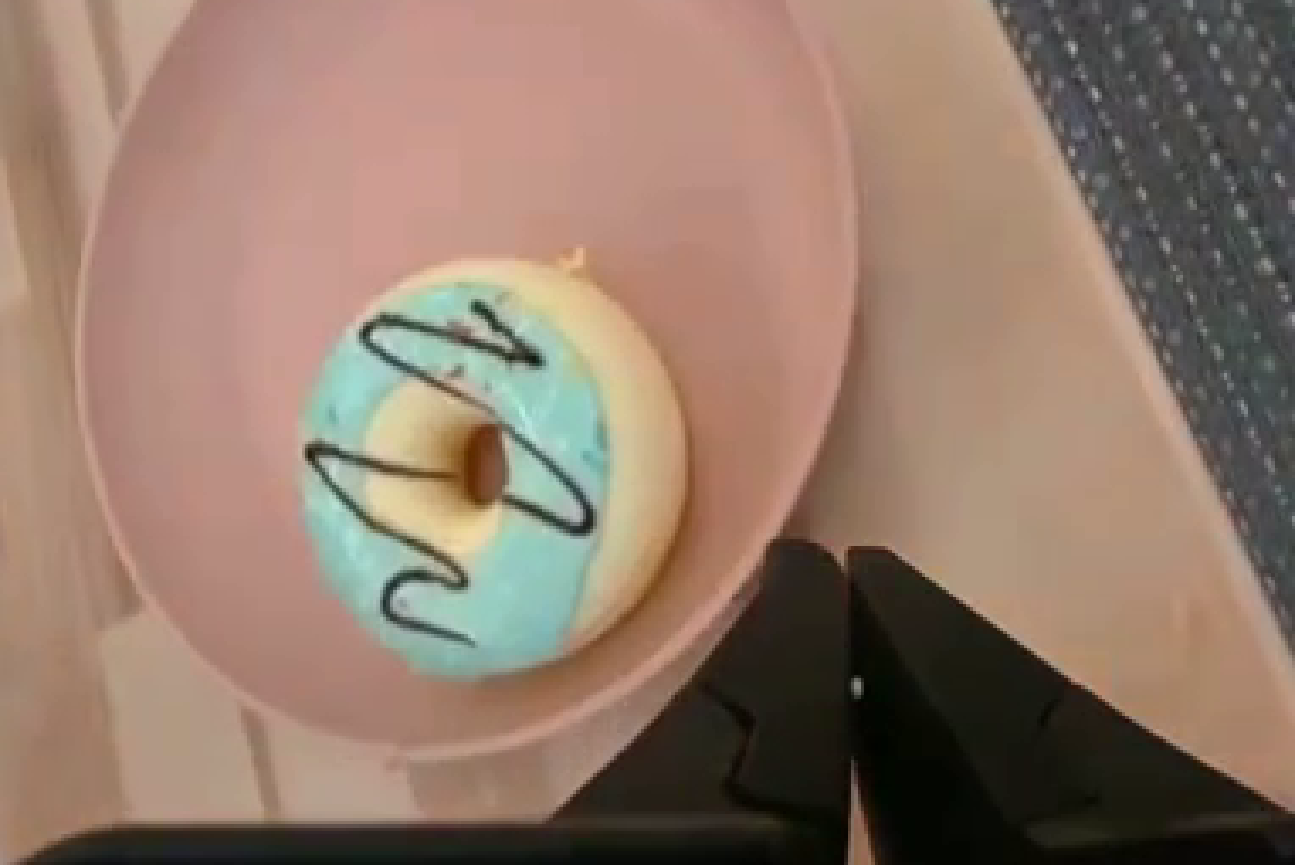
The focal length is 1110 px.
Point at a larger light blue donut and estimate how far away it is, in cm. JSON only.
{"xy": [472, 622], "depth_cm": 20.6}
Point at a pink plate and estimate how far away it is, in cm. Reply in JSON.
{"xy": [496, 66], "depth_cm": 25.1}
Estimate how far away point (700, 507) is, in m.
0.21
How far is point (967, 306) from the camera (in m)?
0.21
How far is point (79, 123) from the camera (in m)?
0.31
